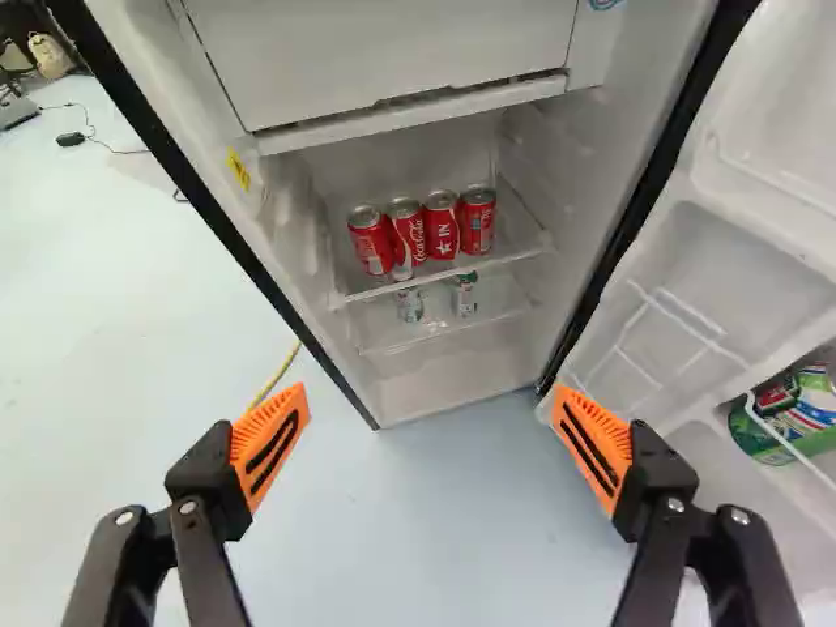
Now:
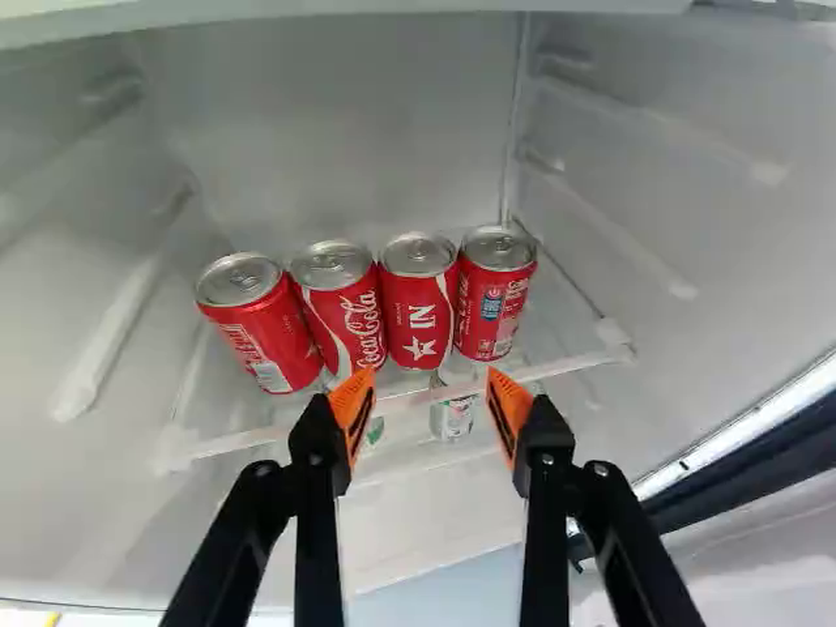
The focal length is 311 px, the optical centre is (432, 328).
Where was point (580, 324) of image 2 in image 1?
[534, 236]
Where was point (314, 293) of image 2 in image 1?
[397, 220]
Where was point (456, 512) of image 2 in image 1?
[471, 374]
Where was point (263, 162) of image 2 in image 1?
[346, 154]
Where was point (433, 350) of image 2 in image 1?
[450, 248]
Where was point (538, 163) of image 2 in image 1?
[508, 138]
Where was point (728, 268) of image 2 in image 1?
[580, 195]
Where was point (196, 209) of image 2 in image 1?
[313, 185]
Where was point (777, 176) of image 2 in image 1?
[588, 152]
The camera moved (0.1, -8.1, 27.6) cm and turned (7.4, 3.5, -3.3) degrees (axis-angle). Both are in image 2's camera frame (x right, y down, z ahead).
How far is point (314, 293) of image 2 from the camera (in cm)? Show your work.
Same point in image 1: (397, 220)
Lens distortion: small
Corrected for the turn = (397, 220) rotated by (-7.4, -3.5, 3.3) degrees = (384, 260)
Disparity in x = 384 − 314 = 70 px
Pixels from centre = 384 − 432 = -48 px
Depth = (focal length × move right − pixels from centre × move ahead) ÷ disparity = (311 × 0.1 − (-48) × 27.6) ÷ 70 = (31.1 − (-1324.8)) ÷ 70 = 1355.9 ÷ 70 = 19.4 cm
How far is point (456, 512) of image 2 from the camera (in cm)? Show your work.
Same point in image 1: (471, 374)
Lens distortion: small
Corrected for the turn = (471, 374) rotated by (-7.4, -3.5, 3.3) degrees = (449, 417)
Disparity in y = 417 − 512 = -95 px
Pixels from centre = 417 − 328 = 89 px
Depth = (focal length × move down − pixels from centre × move ahead) ÷ disparity = (311 × (-8.1) − 89 × 27.6) ÷ (-95) = (-2519.1 − 2456.4) ÷ (-95) = -4975.5 ÷ (-95) = 52.4 cm
